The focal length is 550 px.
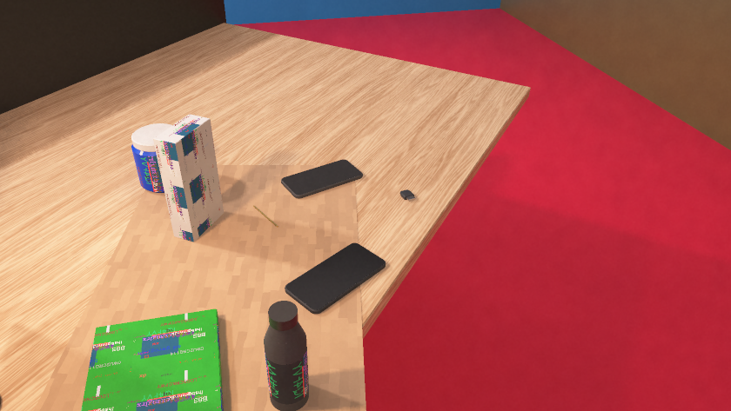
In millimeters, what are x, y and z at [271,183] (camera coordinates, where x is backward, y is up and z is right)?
(-1009, 40, -172)

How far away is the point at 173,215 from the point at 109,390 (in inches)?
11.69

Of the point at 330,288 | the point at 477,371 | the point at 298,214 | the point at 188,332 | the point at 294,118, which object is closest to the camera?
the point at 188,332

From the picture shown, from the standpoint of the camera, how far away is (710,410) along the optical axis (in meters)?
1.51

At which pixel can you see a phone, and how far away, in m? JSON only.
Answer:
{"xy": [334, 278], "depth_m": 0.799}

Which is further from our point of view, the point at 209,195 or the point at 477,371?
the point at 477,371

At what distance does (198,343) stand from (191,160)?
273 mm

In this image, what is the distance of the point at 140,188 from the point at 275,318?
54.8cm

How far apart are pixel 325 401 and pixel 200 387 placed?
0.14m

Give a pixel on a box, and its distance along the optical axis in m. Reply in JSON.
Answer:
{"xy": [190, 175], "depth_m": 0.815}

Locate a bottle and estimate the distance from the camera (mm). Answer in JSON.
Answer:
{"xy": [286, 358], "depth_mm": 576}

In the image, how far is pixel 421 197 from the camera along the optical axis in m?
0.99

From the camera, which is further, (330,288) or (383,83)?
(383,83)

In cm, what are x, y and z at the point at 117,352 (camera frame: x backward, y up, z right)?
(-66.9, -17.8, -30.1)

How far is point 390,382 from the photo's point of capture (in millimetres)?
1551

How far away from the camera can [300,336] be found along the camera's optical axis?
1.903ft

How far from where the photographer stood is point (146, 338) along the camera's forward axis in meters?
0.69

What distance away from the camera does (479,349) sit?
165.6 cm

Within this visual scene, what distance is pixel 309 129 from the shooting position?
1.19m

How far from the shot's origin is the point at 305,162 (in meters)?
1.08
